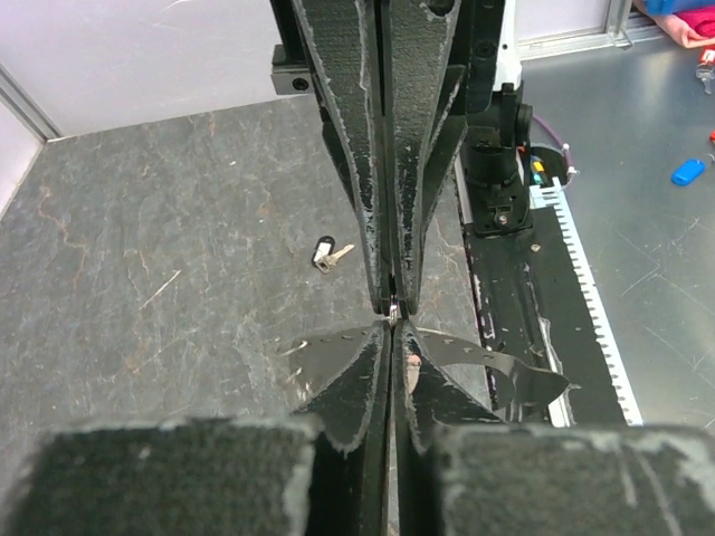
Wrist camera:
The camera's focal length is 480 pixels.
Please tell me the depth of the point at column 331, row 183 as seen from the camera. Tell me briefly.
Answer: Around 68.7 centimetres.
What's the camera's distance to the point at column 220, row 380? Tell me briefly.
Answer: 54.1 centimetres or so.
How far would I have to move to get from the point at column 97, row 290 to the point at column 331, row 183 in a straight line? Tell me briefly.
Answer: roughly 33.9 centimetres
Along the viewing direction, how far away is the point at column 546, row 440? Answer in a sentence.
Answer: Its depth is about 3.2 centimetres.
